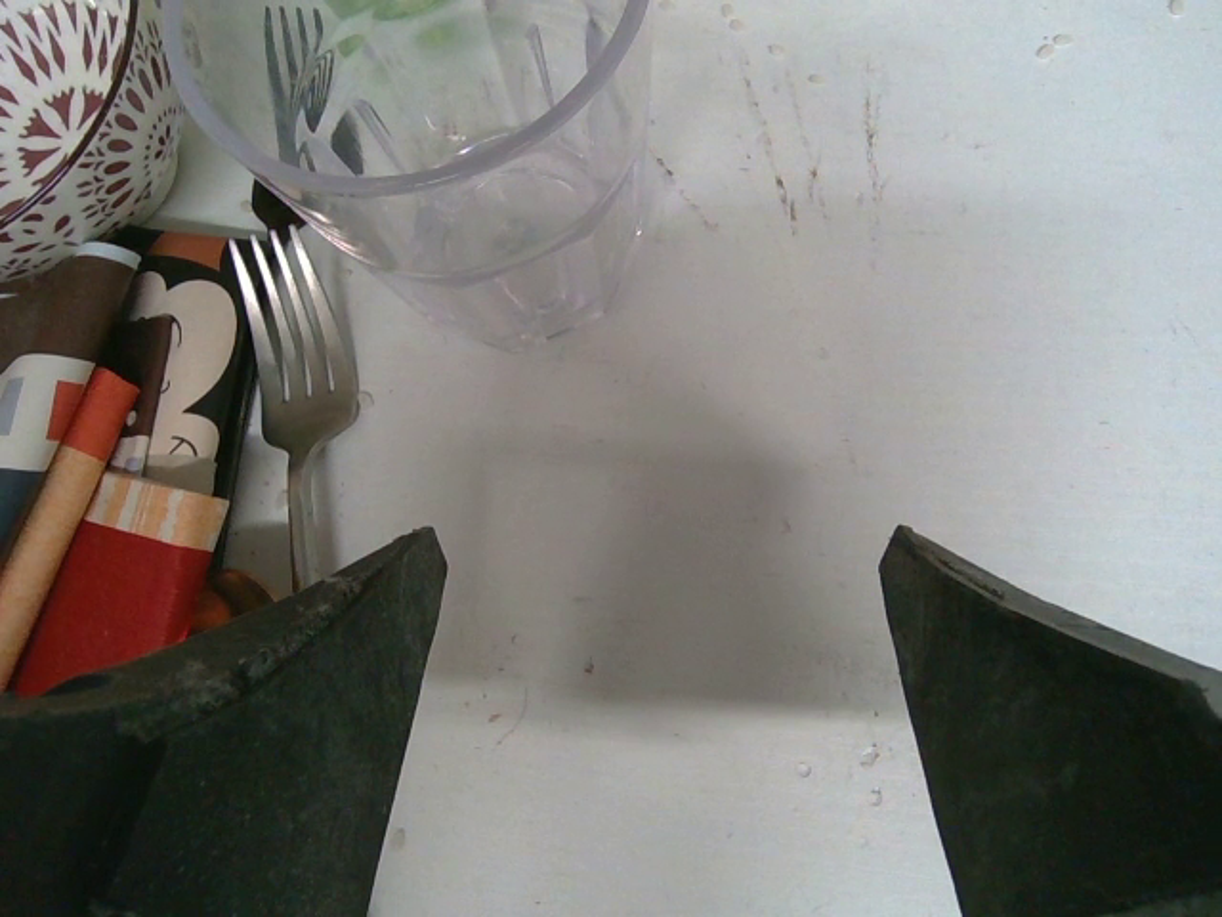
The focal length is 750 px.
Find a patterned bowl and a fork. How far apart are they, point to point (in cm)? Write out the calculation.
Patterned bowl: at (58, 195), depth ≈ 16.2 cm
Fork: at (308, 367), depth ≈ 19.7 cm
Difference across the image ≈ 5.3 cm
Depth difference = 19.7 - 16.2 = 3.5 cm
Total distance = √(difference across the image² + depth difference²) = √(5.3² + 3.5²) = 6.4 cm
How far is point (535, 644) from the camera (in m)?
0.178
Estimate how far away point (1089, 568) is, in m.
0.169
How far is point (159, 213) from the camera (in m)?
0.213
